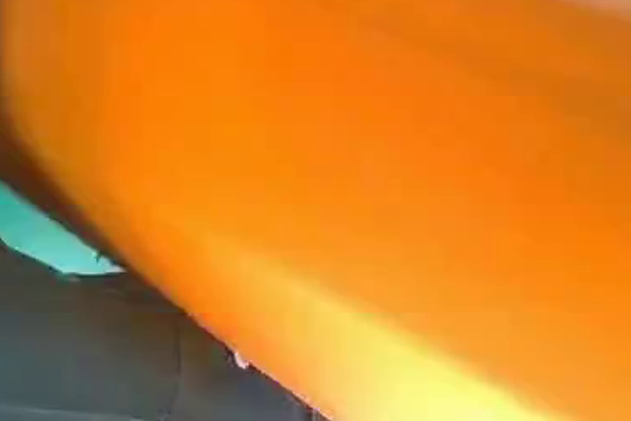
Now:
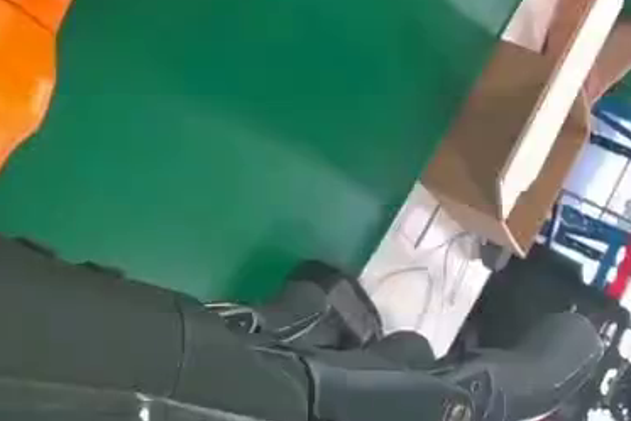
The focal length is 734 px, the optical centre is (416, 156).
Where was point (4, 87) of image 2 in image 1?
out of view
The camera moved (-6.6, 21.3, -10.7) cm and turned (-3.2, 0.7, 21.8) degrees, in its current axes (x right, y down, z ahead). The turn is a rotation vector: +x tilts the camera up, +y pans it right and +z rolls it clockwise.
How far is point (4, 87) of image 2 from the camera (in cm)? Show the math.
Match in image 1: out of view, so can't triangulate
Depth by eye ≈ 29.0 cm
